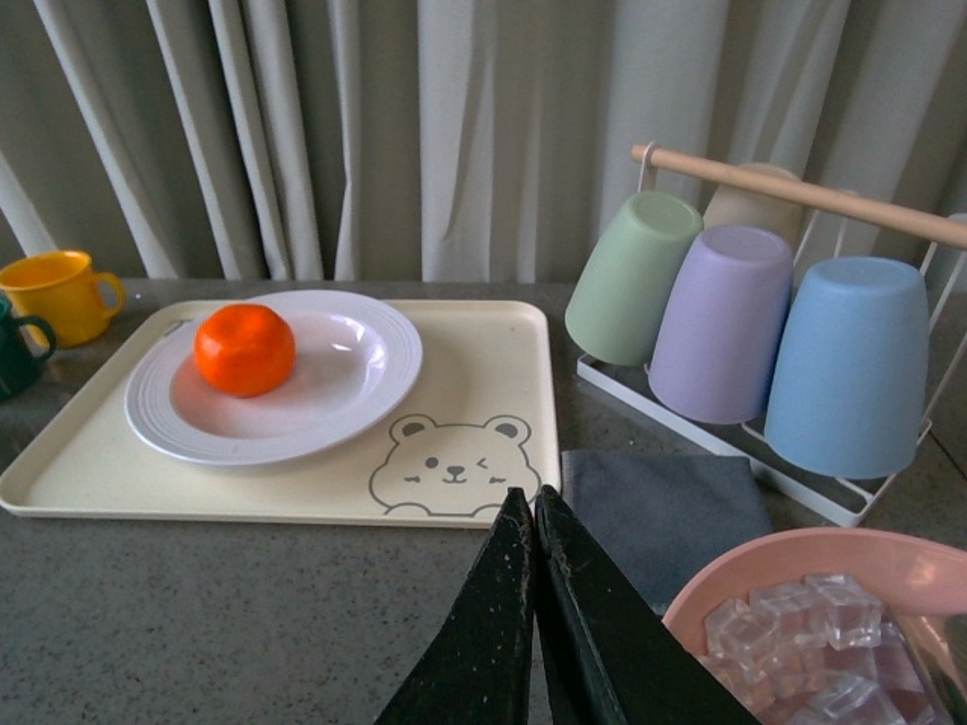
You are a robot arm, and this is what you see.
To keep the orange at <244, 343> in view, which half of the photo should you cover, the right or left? right
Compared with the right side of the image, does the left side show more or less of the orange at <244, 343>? more
